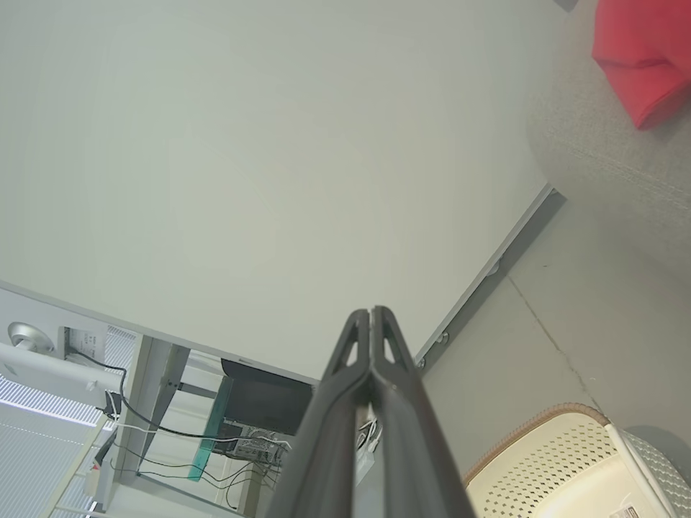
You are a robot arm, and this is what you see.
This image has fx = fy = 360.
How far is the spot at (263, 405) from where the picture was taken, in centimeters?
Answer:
The spot at (263, 405) sits about 167.1 centimeters away.
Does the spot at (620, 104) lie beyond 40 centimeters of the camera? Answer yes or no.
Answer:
No
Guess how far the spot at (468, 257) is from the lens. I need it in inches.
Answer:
The spot at (468, 257) sits about 32.1 inches away.
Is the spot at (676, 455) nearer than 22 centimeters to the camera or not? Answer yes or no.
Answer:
No
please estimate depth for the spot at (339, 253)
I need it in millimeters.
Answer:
Depth: 805 millimeters.
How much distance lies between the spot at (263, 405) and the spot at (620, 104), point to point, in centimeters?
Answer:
Close to 174.1 centimeters.
